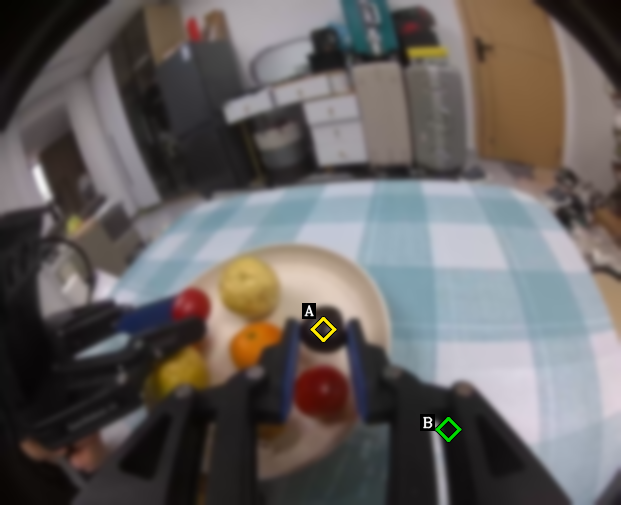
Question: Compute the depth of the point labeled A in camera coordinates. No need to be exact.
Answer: 0.12 m

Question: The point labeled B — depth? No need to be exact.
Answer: 0.06 m

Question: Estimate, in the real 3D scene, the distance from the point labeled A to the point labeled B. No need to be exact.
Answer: 0.08 m

